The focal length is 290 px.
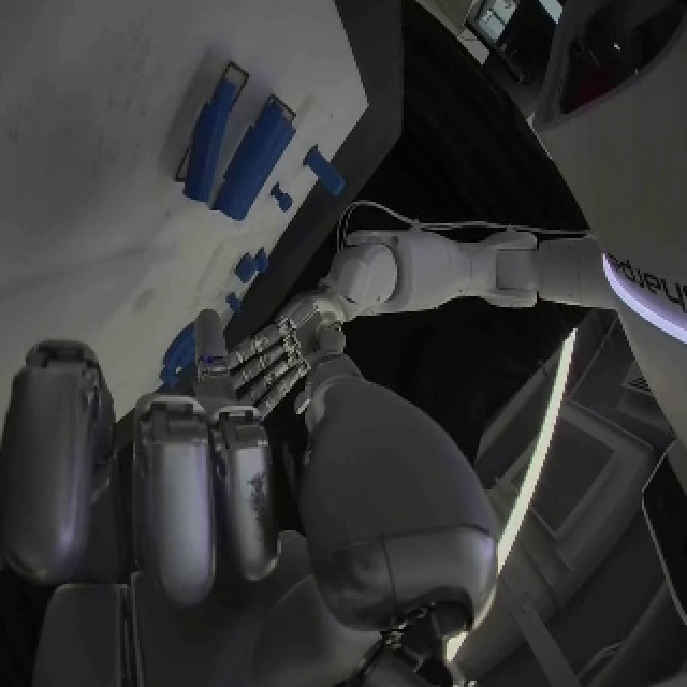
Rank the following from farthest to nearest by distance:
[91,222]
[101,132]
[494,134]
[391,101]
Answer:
[494,134] > [391,101] > [91,222] > [101,132]

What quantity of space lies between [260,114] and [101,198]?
0.307 feet

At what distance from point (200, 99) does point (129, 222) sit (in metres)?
0.07

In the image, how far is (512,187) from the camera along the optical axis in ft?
4.05

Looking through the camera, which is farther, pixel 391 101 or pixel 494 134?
pixel 494 134

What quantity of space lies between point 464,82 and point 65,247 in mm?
1583

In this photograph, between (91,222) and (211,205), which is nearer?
(91,222)

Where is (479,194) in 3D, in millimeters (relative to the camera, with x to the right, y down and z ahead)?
(671, -566, 1282)

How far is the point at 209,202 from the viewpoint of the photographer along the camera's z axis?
0.16 meters

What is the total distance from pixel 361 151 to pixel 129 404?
18.60 inches

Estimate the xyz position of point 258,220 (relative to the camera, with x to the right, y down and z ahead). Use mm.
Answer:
(-85, -105, 283)

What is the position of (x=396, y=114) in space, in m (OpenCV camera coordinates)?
(0.115, -0.347, 0.499)

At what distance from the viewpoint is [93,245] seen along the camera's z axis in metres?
0.11

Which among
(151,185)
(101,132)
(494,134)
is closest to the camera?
(101,132)

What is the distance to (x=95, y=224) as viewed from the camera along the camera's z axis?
100 millimetres

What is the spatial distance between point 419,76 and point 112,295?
1505 millimetres

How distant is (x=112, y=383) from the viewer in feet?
0.64

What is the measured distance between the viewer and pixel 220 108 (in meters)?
0.11

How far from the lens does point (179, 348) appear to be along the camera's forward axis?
0.948 feet

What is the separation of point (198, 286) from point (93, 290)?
15.1cm

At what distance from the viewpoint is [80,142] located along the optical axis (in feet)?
0.23

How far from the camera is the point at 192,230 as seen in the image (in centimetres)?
18.7

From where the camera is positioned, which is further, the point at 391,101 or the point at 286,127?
the point at 391,101
